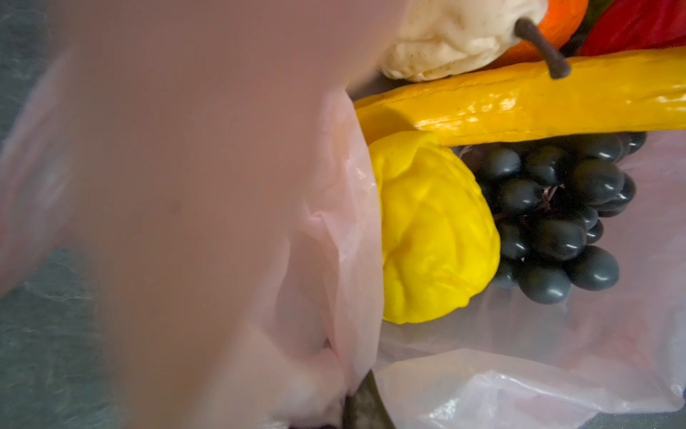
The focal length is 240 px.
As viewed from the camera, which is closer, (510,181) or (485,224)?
(485,224)

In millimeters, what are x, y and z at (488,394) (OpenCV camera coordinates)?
(54, 66, 89)

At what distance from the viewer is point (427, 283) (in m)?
0.087

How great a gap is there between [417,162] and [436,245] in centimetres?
3.0

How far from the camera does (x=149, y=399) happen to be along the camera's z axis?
103mm

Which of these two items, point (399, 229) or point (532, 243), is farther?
point (532, 243)

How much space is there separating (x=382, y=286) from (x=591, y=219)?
11.4 cm

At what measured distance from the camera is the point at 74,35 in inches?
4.01

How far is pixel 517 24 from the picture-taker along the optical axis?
0.280 feet

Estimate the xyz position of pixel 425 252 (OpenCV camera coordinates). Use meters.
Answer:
(0.030, 0.016, 0.086)

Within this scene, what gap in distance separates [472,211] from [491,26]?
0.206 feet

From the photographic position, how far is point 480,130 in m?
0.111

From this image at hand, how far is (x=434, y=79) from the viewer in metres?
0.109

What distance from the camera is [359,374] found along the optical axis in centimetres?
7.1

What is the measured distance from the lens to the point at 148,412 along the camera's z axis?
10.2 centimetres

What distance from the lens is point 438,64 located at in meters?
0.101

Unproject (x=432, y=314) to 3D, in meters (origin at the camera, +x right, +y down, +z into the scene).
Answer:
(0.034, 0.038, 0.090)

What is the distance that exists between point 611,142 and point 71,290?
0.238 m

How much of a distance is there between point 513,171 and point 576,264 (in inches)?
1.87
